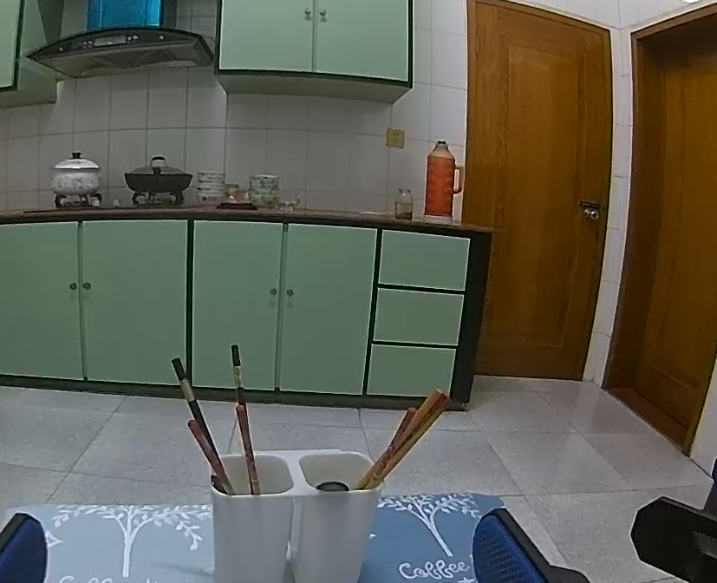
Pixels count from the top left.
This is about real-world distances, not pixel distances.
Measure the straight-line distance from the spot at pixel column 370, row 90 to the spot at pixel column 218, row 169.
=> 0.82 m.
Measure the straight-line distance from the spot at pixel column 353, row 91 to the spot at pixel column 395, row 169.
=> 0.45 m.
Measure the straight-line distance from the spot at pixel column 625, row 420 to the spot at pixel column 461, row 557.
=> 2.20 m.
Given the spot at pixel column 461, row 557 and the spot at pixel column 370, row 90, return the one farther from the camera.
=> The spot at pixel column 370, row 90.
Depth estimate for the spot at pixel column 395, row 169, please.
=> 2.57 m.
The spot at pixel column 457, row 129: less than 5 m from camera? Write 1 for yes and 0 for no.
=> 1
